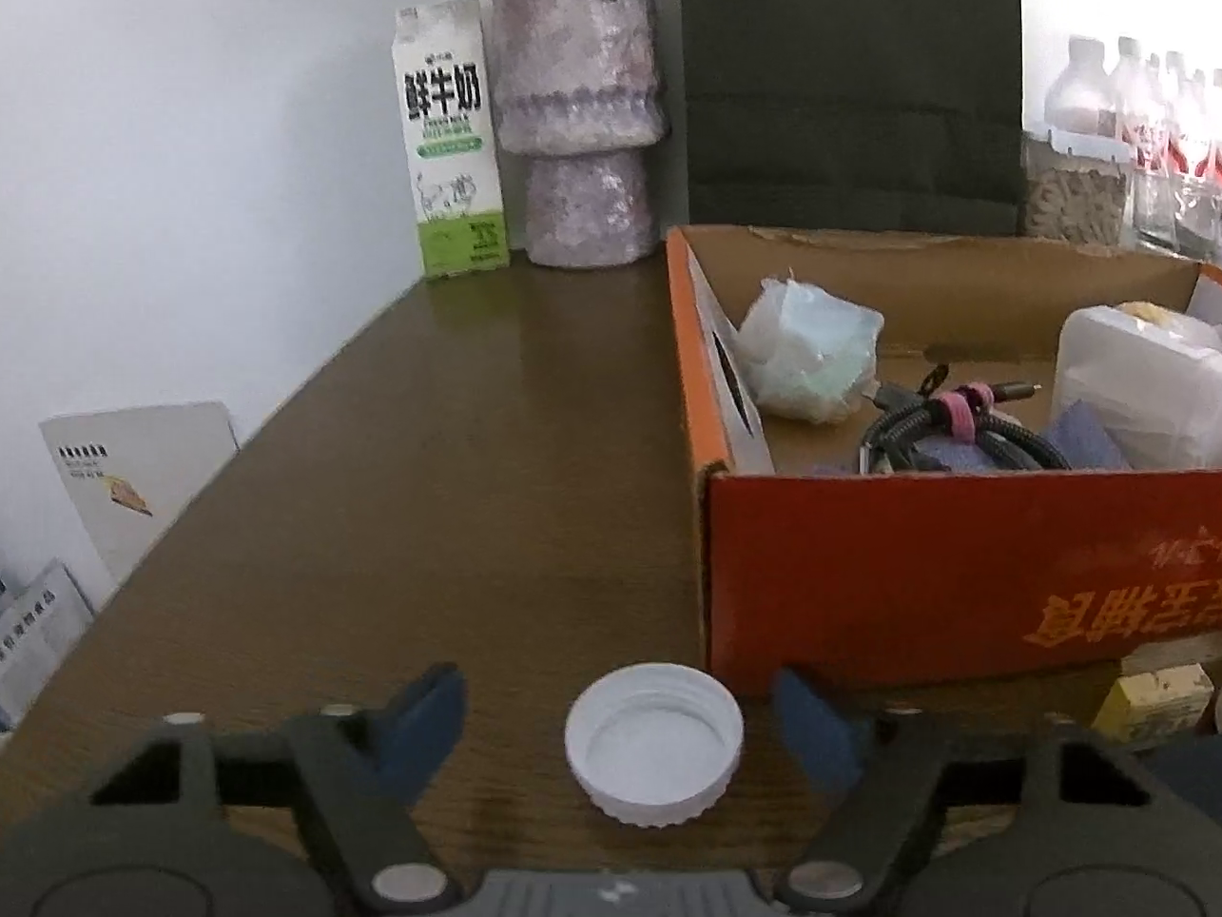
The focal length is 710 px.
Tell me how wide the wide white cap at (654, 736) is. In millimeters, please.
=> 40
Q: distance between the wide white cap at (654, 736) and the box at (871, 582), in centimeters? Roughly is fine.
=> 6
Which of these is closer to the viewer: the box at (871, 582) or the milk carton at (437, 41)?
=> box
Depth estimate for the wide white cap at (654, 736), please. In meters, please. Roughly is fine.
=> 0.16
